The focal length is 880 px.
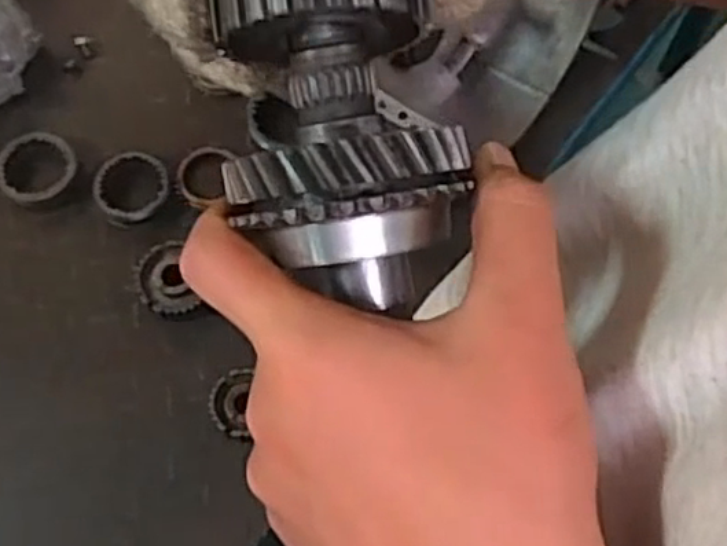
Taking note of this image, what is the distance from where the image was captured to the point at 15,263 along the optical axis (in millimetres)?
789

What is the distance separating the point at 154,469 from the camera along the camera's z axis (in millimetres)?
713

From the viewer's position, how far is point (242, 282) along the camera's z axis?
0.23 meters

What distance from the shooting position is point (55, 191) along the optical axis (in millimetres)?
797

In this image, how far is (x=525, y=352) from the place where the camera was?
20.7 centimetres

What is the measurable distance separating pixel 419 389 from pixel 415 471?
0.02 metres

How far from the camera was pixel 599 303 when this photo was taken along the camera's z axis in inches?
10.69

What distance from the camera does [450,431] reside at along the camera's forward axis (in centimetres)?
20.1

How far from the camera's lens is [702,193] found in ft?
0.81

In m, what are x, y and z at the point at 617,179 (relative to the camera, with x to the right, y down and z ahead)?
(0.080, -0.029, 0.273)

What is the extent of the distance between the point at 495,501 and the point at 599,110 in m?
0.73

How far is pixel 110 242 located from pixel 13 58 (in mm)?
206

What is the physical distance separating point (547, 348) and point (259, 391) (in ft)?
0.24

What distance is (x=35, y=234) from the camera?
2.645 ft

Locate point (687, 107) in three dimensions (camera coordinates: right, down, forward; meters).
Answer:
(0.093, -0.047, 0.251)

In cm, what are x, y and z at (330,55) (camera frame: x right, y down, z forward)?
(-0.8, -5.6, 23.1)

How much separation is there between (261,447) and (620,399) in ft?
0.31

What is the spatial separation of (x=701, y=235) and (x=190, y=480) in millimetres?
553
